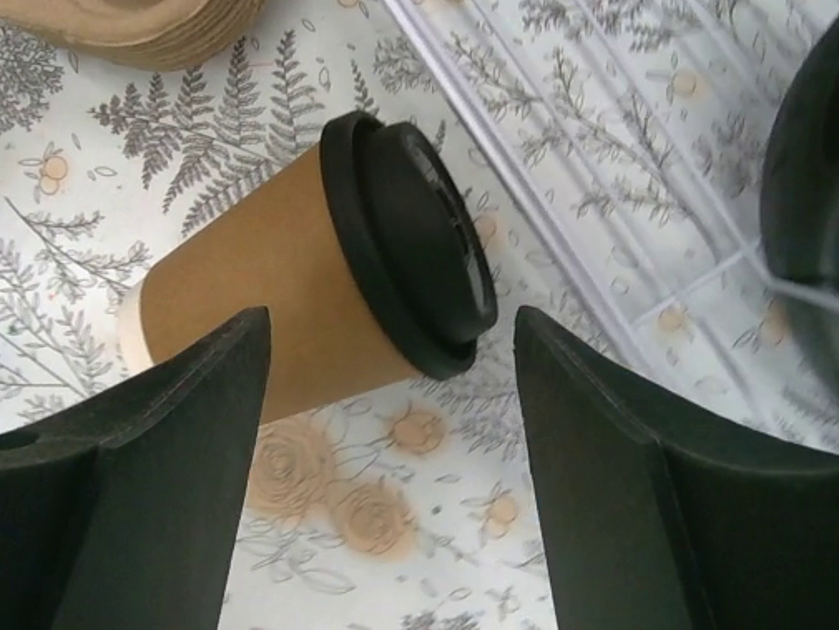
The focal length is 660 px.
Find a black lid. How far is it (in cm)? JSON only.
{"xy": [412, 246], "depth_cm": 17.6}
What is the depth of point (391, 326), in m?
0.17
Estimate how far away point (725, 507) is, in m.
0.05
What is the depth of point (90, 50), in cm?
20.7
